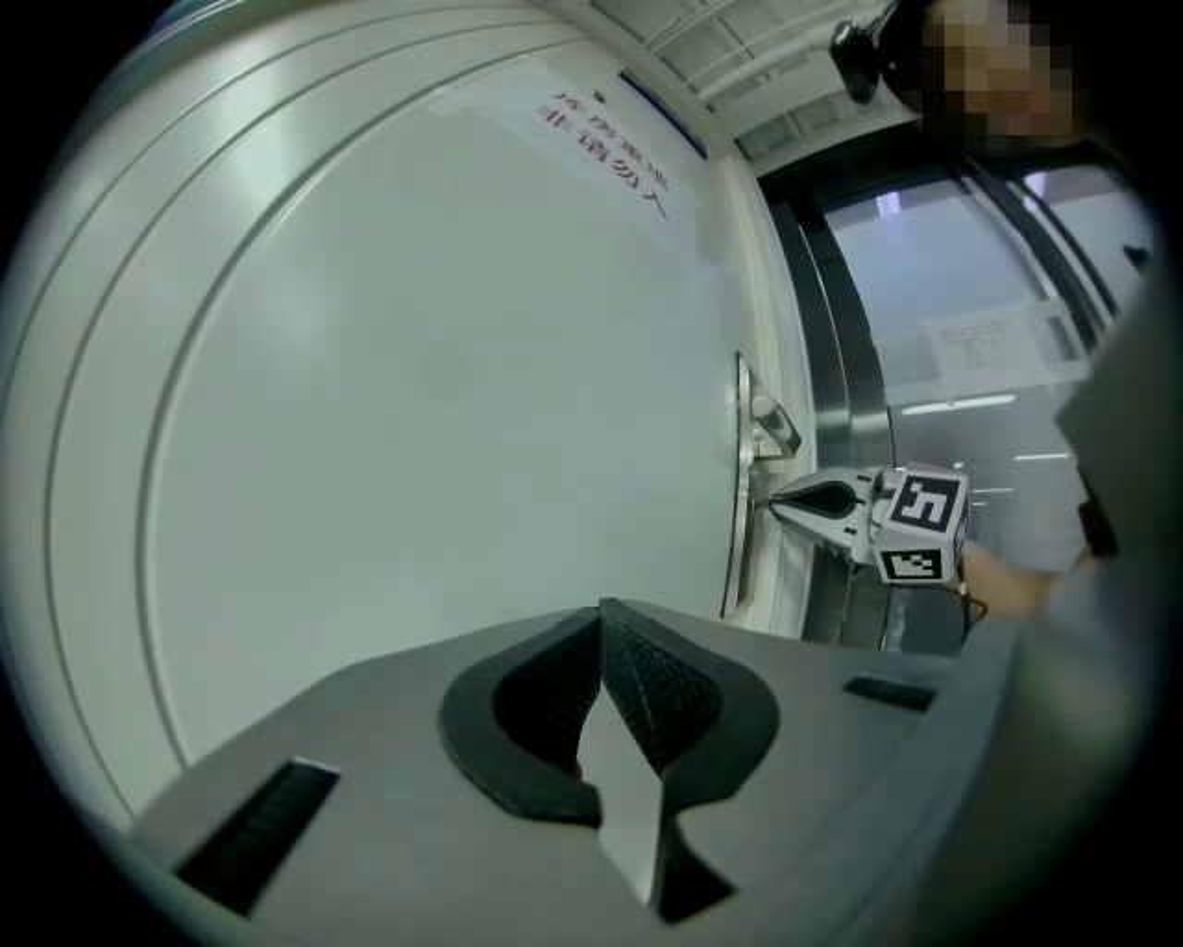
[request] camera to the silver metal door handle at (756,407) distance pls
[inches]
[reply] 8.8
